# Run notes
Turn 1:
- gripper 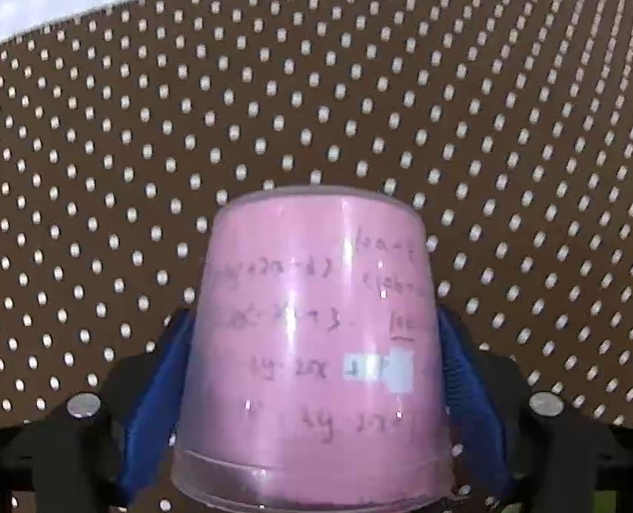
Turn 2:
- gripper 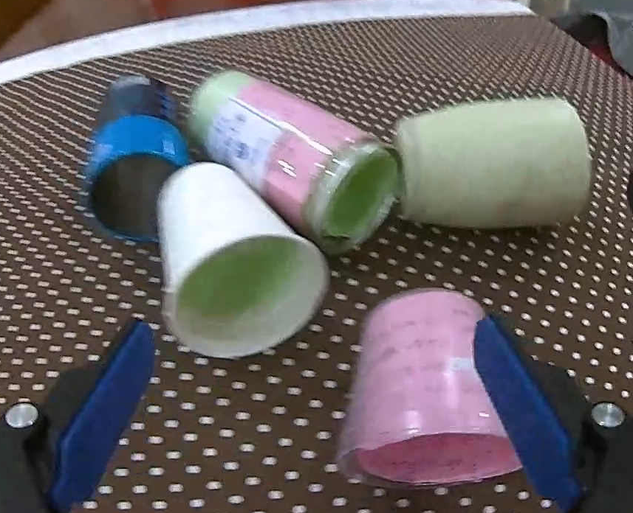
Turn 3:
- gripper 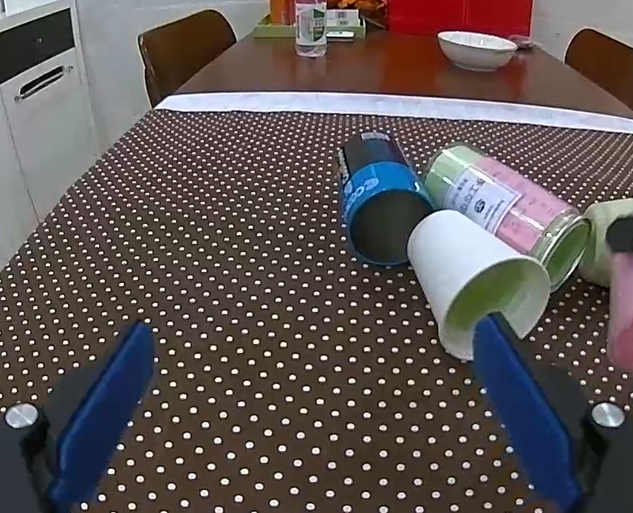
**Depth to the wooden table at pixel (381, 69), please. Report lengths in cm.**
80 cm

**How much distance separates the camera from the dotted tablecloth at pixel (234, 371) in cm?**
27 cm

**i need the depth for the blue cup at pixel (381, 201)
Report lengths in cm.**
31 cm

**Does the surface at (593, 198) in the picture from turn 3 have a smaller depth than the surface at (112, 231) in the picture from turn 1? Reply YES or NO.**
NO

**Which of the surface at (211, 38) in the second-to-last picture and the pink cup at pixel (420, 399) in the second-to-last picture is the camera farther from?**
the surface at (211, 38) in the second-to-last picture

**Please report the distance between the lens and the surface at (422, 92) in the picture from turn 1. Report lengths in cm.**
17 cm

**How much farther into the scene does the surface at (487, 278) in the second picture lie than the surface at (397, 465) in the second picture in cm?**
8 cm

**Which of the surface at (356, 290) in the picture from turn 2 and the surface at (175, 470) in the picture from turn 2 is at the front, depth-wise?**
the surface at (175, 470) in the picture from turn 2

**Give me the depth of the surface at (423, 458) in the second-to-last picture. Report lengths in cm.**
17 cm

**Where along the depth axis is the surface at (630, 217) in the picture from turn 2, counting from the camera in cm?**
28 cm

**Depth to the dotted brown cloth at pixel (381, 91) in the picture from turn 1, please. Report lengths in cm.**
17 cm

